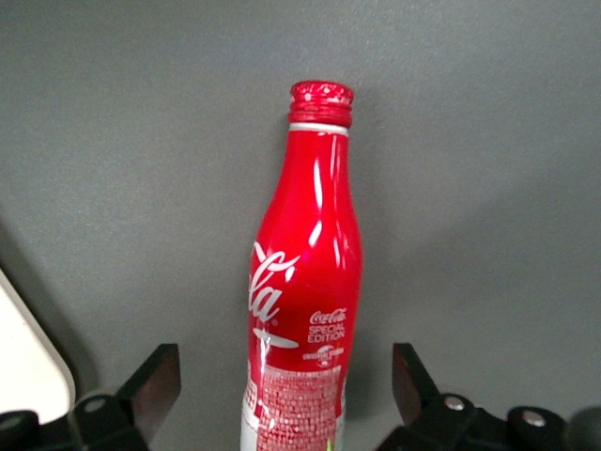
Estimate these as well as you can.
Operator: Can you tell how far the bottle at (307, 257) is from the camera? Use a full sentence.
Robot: The distance between the camera and the bottle at (307, 257) comes out to 0.143 metres.
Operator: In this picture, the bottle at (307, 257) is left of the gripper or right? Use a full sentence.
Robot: With the gripper as reference, the bottle at (307, 257) sits to the right.
